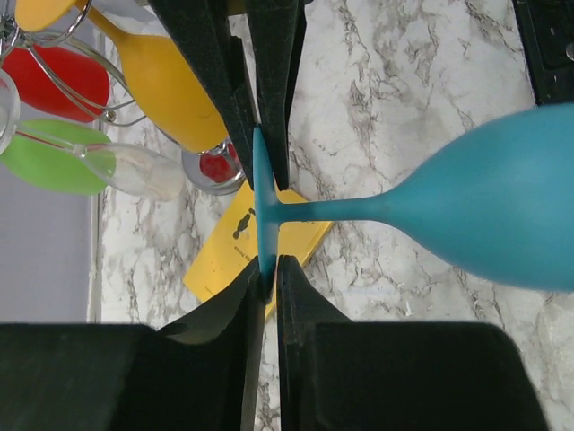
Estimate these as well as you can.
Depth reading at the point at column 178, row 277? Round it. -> approx. 57 cm
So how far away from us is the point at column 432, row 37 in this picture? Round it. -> approx. 46 cm
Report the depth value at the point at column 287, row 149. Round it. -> approx. 15 cm
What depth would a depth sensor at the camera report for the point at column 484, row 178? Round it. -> approx. 13 cm
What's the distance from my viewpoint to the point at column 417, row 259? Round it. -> approx. 43 cm
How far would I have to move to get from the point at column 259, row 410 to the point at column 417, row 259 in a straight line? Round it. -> approx. 30 cm
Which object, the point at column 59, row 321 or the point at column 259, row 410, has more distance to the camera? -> the point at column 59, row 321
